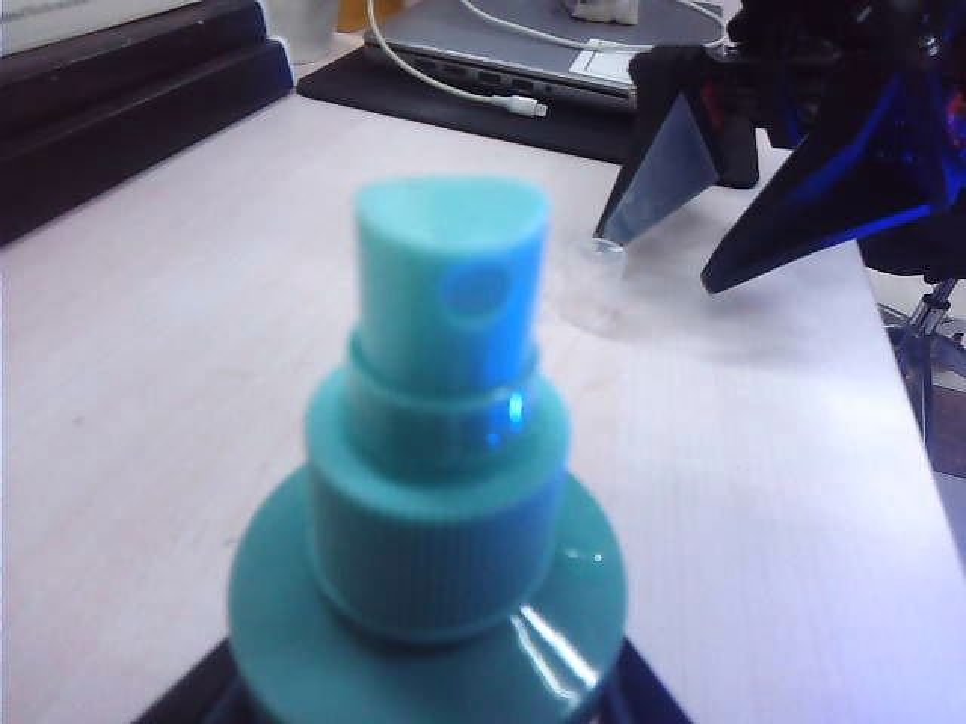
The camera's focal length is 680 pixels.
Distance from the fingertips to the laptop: 0.398 m.
